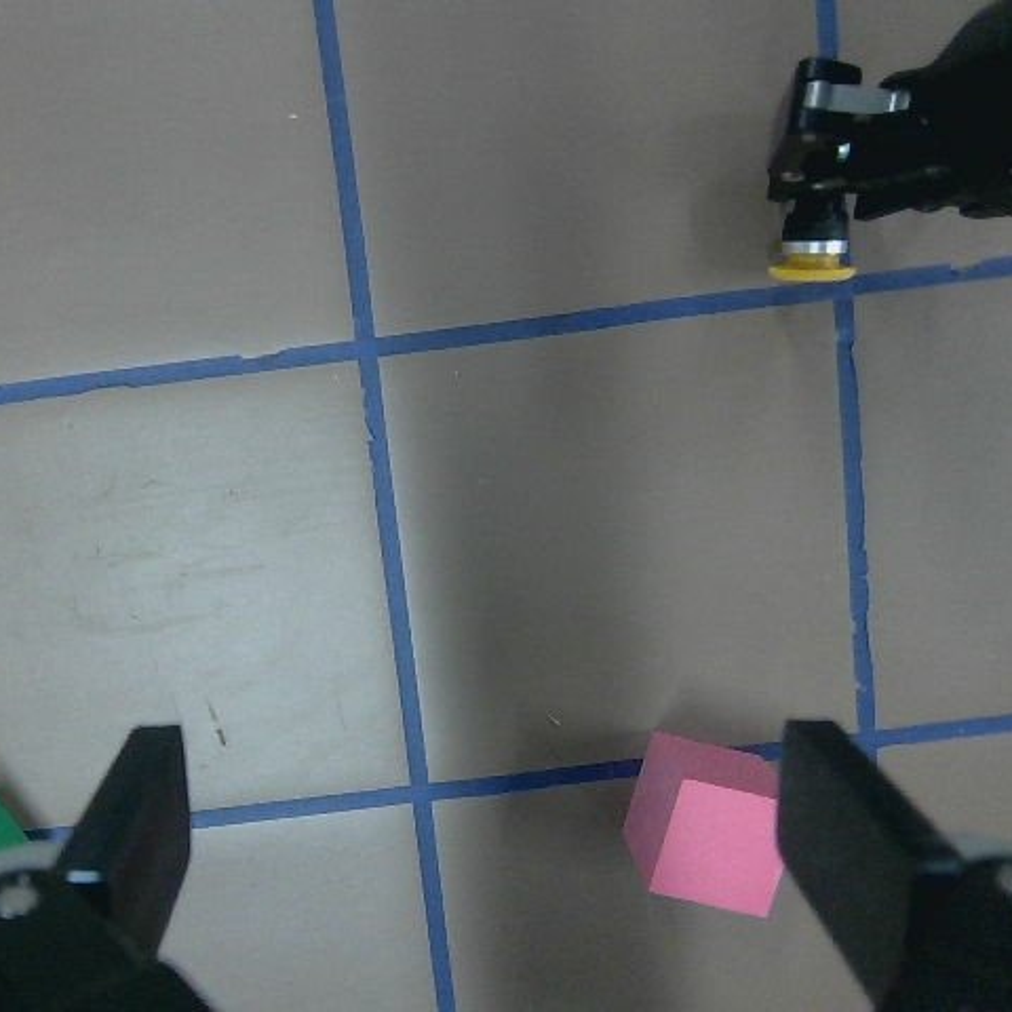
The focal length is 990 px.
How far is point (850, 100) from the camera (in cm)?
35.0
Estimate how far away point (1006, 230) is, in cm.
48.5
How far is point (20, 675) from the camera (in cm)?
51.7
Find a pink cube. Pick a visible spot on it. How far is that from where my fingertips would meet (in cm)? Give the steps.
Where the fingertips would meet: at (482, 742), depth ≈ 15.9 cm
Pink cube: at (705, 800), depth ≈ 46.5 cm
Forward = object depth − fingertip depth = 46.5 − 15.9 = 30.6 cm
Right of the fingertips ≈ 12.7 cm
Down from the fingertips ≈ 10.2 cm
Distance = √(forward² + right² + down²) = √(30.6² + 12.7² + 10.2²) = 34.7 cm
